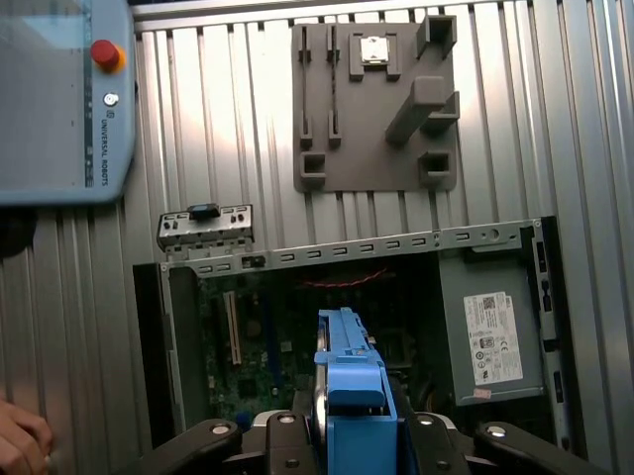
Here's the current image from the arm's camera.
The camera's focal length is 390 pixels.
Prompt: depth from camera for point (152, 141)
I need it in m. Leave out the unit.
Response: 0.502

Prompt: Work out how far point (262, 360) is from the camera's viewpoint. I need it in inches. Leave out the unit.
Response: 18.8

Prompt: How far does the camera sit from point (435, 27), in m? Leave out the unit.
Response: 0.480

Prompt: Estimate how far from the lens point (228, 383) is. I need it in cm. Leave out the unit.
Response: 47.5

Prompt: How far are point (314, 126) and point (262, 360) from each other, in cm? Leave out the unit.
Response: 29.9

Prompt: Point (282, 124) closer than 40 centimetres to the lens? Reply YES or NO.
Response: NO

